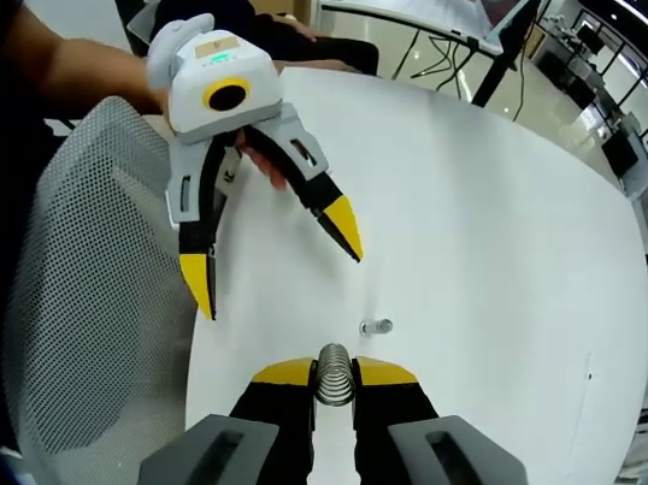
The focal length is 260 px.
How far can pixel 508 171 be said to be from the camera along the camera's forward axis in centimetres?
31.2

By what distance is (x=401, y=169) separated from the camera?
11.57 inches

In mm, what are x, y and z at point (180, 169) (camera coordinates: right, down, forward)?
(-98, -51, 149)

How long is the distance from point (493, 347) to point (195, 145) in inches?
13.15

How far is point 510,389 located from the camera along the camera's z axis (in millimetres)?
197

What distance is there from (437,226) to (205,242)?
0.23 meters

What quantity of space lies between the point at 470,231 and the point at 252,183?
261 millimetres

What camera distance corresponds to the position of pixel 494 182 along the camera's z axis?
300 mm

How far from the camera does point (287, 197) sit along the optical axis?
273 millimetres

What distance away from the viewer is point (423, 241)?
259 mm

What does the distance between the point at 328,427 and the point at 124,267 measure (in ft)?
0.77

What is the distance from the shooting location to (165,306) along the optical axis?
23.0cm

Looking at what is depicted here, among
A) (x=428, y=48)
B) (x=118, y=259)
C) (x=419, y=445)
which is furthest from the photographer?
(x=428, y=48)

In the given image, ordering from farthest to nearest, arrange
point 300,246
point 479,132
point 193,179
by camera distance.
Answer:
point 479,132 → point 300,246 → point 193,179

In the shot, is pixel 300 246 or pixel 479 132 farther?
pixel 479 132

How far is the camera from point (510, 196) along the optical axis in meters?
0.29

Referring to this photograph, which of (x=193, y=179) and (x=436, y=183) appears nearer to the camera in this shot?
(x=193, y=179)

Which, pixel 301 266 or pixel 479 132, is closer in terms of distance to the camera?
pixel 301 266

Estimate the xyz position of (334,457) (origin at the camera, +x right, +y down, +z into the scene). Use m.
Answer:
(0.009, 0.198, 0.173)

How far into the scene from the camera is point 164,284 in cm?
22.9

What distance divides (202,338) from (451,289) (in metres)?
0.26

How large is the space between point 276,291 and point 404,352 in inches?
5.26

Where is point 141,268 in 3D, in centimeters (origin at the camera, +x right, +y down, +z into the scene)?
(-17.5, 2.4, 19.9)
